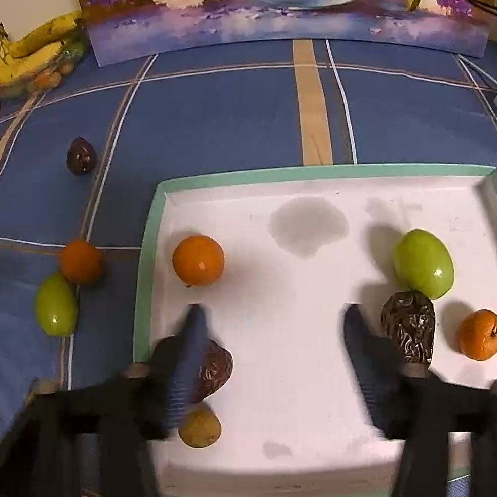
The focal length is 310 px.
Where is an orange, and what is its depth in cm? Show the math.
Position in the image: (198, 259)
Edges: (172, 260), (224, 260)
Size in the image = 224 - 172 = 52 px
Real size ≈ 3.4 cm
Depth = focal length · real size / size in the image = 310 · 3.4 / 52 = 20.3 cm
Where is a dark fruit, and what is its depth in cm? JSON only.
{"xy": [407, 314], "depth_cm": 16.6}
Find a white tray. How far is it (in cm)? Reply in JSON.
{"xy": [300, 445], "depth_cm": 16.2}
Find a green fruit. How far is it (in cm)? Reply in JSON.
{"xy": [424, 266], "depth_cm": 17.7}
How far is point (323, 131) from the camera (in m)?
0.264
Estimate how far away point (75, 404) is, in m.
0.060
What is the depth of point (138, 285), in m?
0.186
